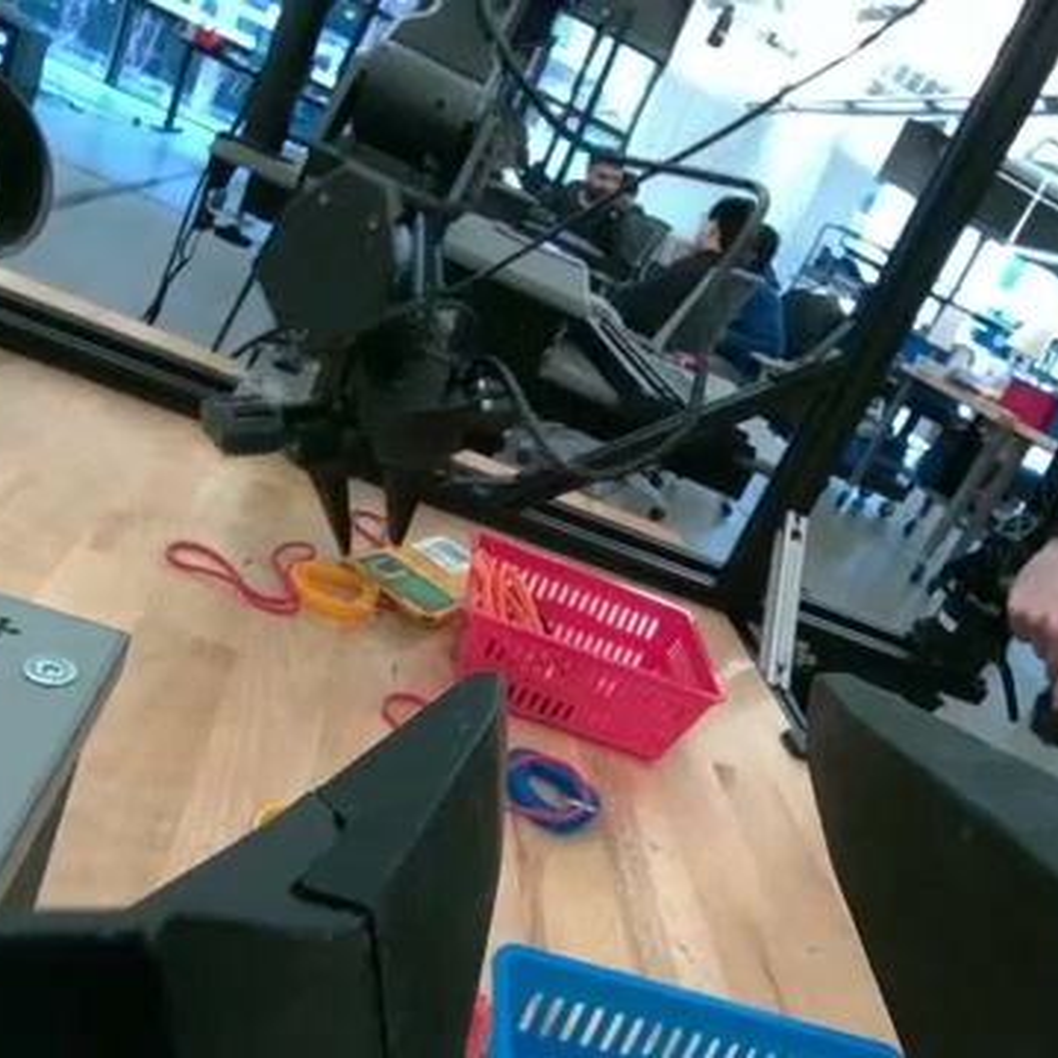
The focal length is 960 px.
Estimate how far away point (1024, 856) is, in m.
0.065
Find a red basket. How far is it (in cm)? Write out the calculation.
Pixel: (609, 677)
Endpoints: (469, 611), (710, 705)
Span in pixels = √((710 - 469)² + (705 - 611)²) = 259 px
True span ≈ 14.2 cm
Distance from the camera = focal length · true span / span in pixels = 960 · 14.2 / 259 = 52.6 cm
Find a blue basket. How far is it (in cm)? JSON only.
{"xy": [577, 1009], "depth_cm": 29.9}
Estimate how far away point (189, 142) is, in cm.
435.0
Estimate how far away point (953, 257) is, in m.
0.727
